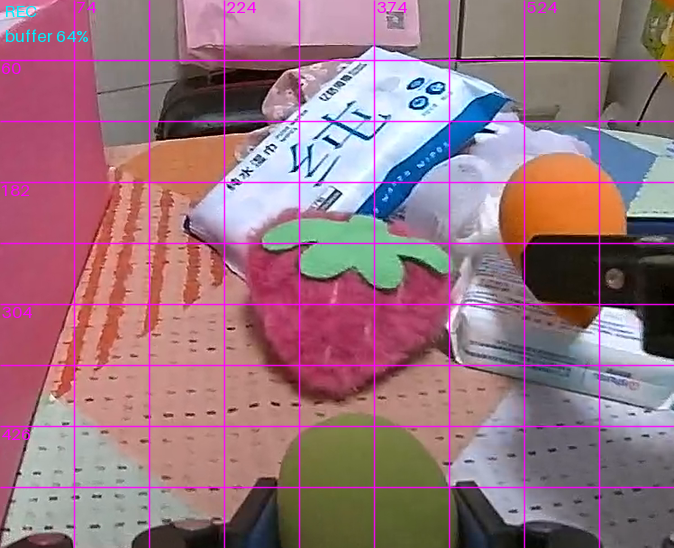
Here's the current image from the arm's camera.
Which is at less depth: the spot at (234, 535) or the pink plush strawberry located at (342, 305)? spot at (234, 535)
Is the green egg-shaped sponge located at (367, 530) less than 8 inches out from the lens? yep
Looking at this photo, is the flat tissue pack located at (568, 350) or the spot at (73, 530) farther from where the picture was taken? flat tissue pack located at (568, 350)
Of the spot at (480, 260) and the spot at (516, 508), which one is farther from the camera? spot at (480, 260)
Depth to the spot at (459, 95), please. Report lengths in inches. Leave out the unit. 9.8
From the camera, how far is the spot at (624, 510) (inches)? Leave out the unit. 6.6
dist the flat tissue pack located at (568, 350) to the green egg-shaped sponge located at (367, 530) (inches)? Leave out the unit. 4.2
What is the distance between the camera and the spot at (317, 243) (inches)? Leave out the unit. 7.9
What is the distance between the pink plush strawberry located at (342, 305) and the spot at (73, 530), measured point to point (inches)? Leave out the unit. 3.9
